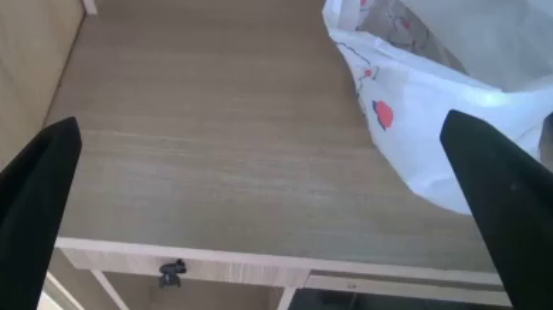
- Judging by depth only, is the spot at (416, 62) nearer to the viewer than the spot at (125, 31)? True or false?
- True
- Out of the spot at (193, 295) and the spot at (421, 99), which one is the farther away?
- The spot at (193, 295)
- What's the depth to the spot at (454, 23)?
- Approx. 58.7 centimetres
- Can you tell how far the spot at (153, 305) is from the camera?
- Approx. 96.4 centimetres
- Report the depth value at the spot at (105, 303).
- Approx. 77.5 centimetres
